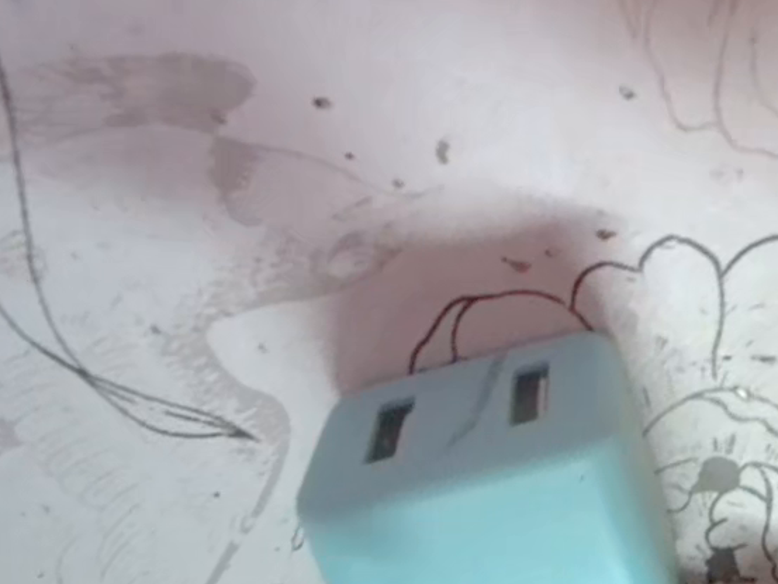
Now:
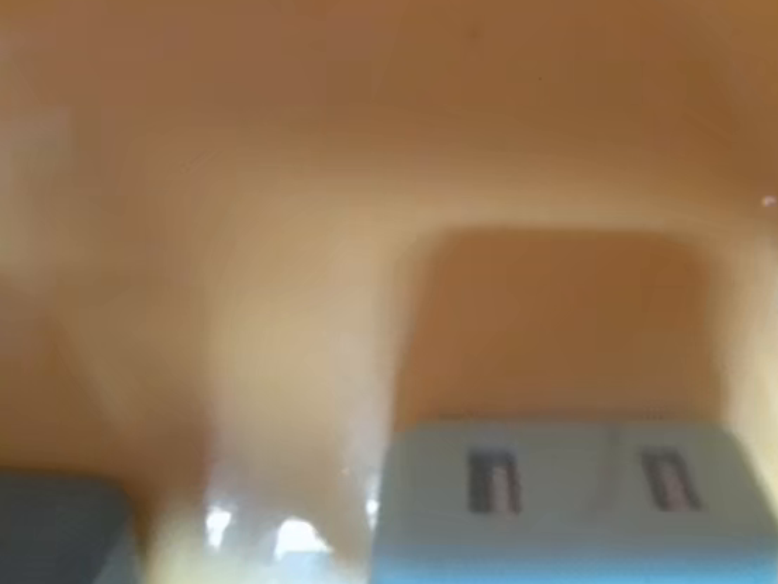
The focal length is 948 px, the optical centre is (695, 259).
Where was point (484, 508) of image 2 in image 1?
moved
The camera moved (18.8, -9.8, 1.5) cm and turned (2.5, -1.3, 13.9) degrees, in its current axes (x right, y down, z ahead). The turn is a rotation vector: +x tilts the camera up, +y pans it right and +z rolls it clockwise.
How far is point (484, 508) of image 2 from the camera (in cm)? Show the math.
In image 1: it moved, so can't triangulate
Depth ≈ 8.8 cm
